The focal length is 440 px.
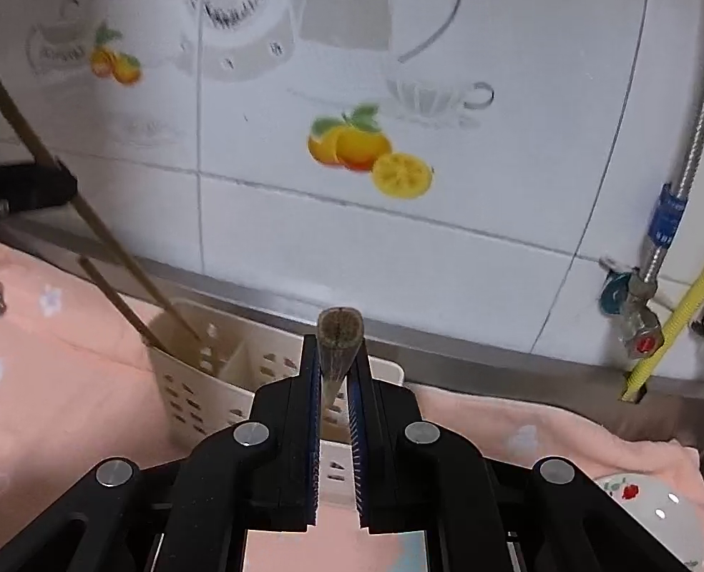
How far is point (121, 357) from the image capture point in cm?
43.8

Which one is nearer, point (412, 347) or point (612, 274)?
point (612, 274)

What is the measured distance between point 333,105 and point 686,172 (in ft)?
0.865

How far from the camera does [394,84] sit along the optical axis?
28.5 centimetres

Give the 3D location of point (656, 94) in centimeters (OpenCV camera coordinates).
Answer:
(22.3, -12.9, 24.0)

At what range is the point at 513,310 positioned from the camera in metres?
0.369

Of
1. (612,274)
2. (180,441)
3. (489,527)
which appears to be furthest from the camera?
(180,441)

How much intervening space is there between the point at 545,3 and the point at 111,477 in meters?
0.323

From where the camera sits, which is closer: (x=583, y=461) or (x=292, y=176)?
(x=292, y=176)

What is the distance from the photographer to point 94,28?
297 millimetres

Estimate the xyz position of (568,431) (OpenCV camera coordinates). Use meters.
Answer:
(0.212, 0.147, 0.380)

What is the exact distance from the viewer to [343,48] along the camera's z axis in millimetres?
277

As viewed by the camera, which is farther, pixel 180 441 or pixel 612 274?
pixel 180 441

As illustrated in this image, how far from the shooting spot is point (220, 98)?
317 mm

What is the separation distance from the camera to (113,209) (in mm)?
406

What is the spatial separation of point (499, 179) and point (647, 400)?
27.9 cm

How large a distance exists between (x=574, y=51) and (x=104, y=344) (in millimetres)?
525

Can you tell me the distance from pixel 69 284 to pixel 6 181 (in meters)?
0.367

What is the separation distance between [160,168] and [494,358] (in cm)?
35.2

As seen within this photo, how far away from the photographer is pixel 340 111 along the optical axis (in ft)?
1.002

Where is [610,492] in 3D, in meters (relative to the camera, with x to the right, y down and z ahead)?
(0.262, 0.216, 0.356)

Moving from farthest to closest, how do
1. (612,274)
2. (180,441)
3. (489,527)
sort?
(180,441) → (612,274) → (489,527)

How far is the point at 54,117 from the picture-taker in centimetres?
35.9
